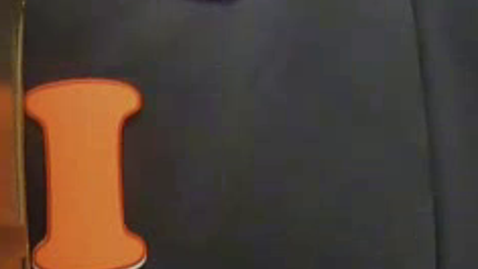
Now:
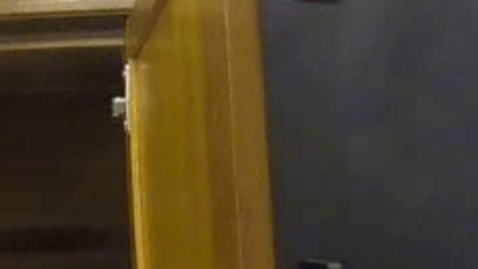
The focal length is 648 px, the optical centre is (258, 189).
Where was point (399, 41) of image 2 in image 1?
[298, 42]
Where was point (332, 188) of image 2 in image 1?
[221, 197]
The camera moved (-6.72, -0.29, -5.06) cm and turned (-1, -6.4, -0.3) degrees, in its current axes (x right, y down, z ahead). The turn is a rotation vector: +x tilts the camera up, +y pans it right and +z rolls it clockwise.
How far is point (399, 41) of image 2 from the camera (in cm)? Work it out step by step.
In image 1: (298, 42)
Lens distortion: too large to triangulate
Depth: about 110.0 cm
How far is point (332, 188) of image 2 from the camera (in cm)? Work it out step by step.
In image 1: (221, 197)
Lens distortion: small
Corrected for the turn = (221, 197) rotated by (1, 6.4, 0.3) degrees = (293, 186)
Parallax in x = 293 - 332 = -39 px
Pixels from centre = 293 - 258 = 35 px
Depth = (focal length * move right - pixels from centre * move ahead) / parallax = (648 * (-6.72) - 35 * (-5.06)) / (-39) = (-4354.56 - (-177.1)) / (-39) = -4177.46 / (-39) = 107.1 cm
